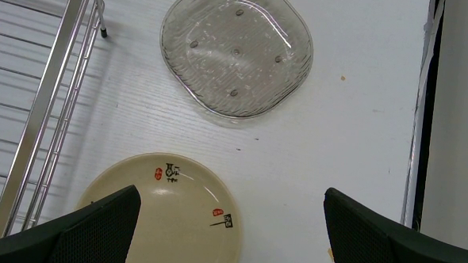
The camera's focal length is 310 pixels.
Looking at the image, how far left or right of the fingertips is the cream-tan plate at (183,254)? Tell me briefly.
Maybe 5.2 centimetres to the left.
Does the end effector have to travel left to line up with the rack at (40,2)? Yes or no?
Yes.
In the approach direction, what's the distance between the fingertips and the rack? Tell me briefly.
Roughly 23.1 centimetres.
